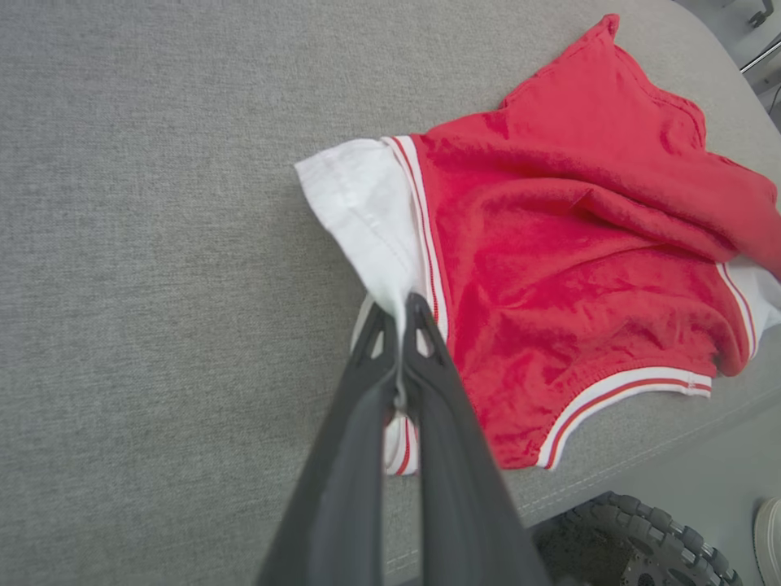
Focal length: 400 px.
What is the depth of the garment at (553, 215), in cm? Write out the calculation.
Physical size ≈ 19.4 cm
Edges: (501, 105), (638, 392)
Size in the image = √((638 - 501)² + (392 - 105)²) = 318 px
Depth = focal length · physical size / size in the image = 400 · 19.4 / 318 = 24.4 cm
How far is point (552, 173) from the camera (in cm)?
23.0
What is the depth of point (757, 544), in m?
0.604
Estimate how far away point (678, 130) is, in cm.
32.3
